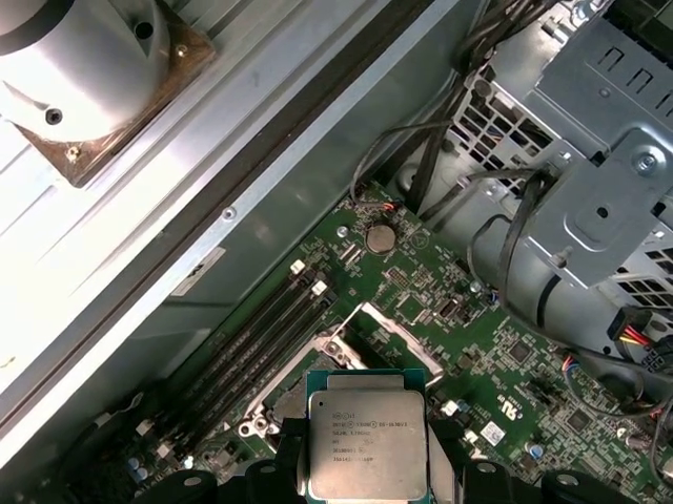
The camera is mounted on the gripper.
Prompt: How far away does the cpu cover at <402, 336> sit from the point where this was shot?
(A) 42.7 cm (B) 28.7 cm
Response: (B)

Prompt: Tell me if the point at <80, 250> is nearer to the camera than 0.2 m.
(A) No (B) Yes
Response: (A)

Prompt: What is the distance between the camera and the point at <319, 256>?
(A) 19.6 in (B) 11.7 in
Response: (B)

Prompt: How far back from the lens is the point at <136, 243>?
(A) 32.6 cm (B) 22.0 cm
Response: (A)

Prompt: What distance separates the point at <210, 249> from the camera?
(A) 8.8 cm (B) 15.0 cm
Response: (B)

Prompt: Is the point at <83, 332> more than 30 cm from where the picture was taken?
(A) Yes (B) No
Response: (B)

